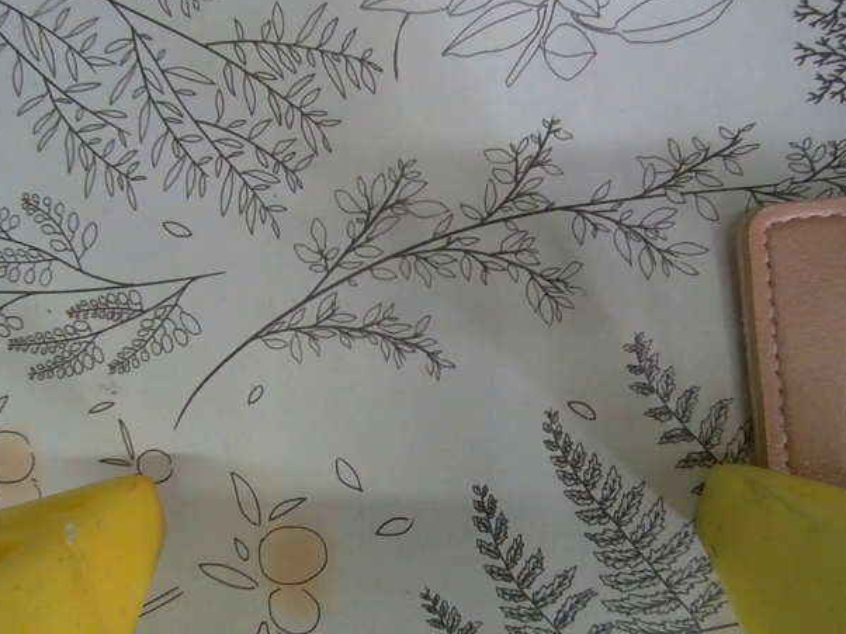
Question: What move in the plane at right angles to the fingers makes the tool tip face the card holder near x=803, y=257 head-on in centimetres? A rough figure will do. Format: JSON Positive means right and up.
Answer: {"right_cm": 6, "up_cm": 4}

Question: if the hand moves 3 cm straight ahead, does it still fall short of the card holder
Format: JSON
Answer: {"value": false}

